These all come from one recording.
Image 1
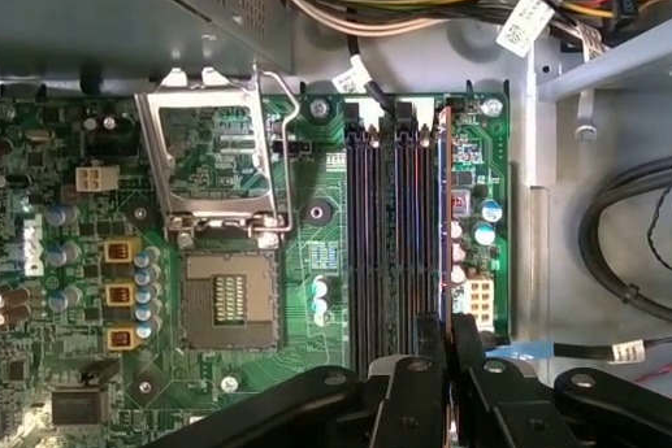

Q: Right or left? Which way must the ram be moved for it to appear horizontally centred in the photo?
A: left
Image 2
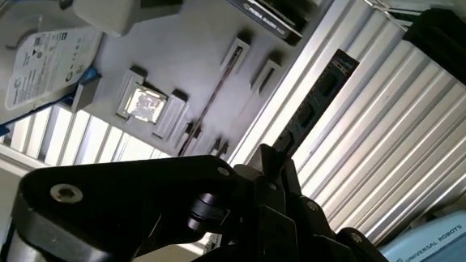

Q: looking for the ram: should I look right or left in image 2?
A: right
